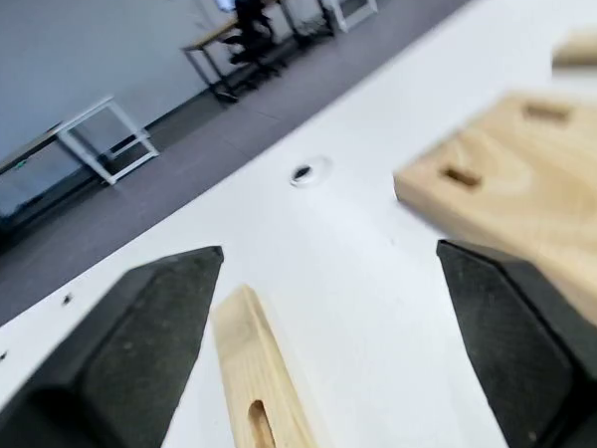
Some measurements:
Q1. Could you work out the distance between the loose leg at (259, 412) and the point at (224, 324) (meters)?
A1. 0.078 meters

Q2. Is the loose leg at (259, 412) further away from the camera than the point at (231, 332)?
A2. no

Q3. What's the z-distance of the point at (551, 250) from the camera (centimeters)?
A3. 16.6 centimeters

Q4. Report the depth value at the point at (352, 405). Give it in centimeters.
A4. 17.1 centimeters

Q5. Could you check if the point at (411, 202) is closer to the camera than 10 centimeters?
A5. no

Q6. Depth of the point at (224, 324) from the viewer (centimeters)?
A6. 23.9 centimeters

